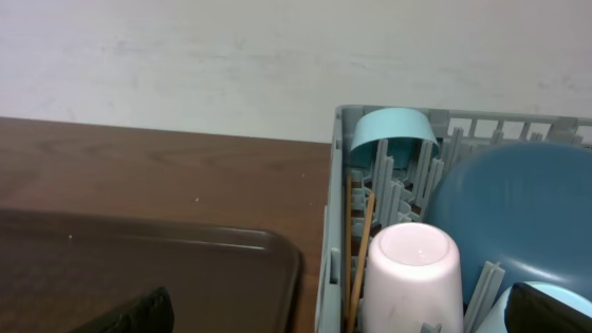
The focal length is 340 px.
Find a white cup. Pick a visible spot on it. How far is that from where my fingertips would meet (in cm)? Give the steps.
Where the fingertips would meet: at (330, 314), depth ≈ 9.5 cm
White cup: at (412, 275), depth ≈ 19.7 cm
Ahead = object depth − fingertip depth = 19.7 − 9.5 = 10.2 cm
Right of the fingertips ≈ 4.7 cm
Down from the fingertips ≈ 1.5 cm
Straight-line distance = √(ahead² + right² + down²) = √(10.2² + 4.7² + 1.5²) = 11.3 cm
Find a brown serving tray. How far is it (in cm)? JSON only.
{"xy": [78, 262], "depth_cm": 33.4}
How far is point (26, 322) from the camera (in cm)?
27.3
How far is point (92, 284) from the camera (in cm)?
31.0
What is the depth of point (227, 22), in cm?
53.9
